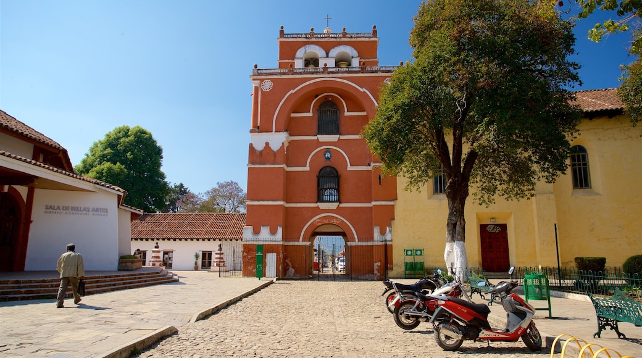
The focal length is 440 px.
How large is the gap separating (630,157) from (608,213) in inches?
109

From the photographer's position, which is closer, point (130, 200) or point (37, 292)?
point (37, 292)

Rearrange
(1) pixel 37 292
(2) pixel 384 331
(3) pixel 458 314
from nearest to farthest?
1. (3) pixel 458 314
2. (2) pixel 384 331
3. (1) pixel 37 292

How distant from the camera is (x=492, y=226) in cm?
2100

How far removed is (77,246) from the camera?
16359mm

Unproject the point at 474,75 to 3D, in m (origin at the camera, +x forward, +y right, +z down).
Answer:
(12.49, 4.38, -2.95)

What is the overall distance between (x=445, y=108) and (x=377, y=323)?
707 centimetres

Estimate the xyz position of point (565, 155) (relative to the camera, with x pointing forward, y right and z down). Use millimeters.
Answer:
(12844, 7187, -680)

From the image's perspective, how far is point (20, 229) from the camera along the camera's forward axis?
1524 centimetres

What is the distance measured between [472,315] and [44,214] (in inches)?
616

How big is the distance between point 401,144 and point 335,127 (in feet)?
33.4

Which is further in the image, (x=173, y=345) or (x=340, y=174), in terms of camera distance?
(x=340, y=174)

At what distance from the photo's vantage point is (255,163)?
2262cm

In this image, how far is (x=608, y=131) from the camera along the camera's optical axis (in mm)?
19859

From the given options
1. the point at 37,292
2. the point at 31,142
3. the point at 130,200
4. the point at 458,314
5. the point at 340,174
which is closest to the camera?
the point at 458,314

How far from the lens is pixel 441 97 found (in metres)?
13.3

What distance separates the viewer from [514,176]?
14.5m

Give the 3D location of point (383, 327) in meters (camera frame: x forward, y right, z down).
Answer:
(8.45, 1.21, 2.87)

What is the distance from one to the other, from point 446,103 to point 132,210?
49.7 feet

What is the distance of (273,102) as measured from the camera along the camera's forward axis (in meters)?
23.4

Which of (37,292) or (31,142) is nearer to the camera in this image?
(37,292)

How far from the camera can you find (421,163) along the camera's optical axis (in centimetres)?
1569

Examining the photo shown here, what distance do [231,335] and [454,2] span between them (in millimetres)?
11548
